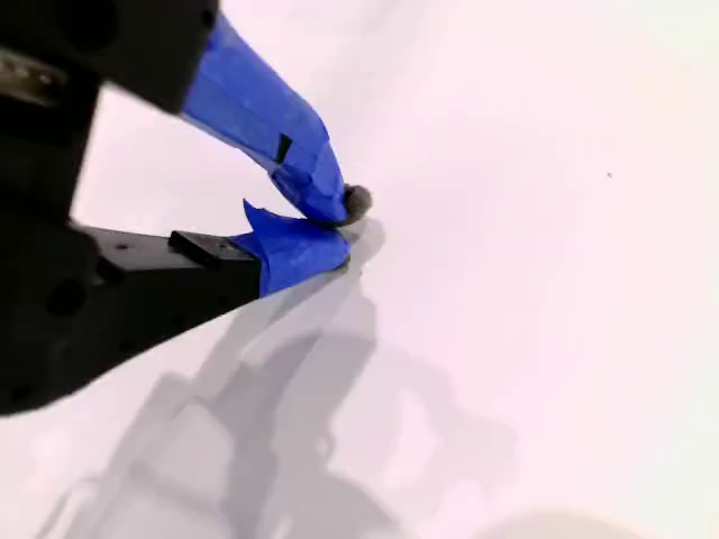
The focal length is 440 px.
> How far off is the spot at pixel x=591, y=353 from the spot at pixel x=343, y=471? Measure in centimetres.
roughly 7.0 centimetres
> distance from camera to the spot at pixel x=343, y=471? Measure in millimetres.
roughly 118 millimetres
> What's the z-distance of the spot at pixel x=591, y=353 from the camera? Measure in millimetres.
roughly 107 millimetres
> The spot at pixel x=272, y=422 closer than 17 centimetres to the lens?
yes
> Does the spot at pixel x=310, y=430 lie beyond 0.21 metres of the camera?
no
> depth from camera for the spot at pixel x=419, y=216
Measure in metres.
roughly 0.141 metres
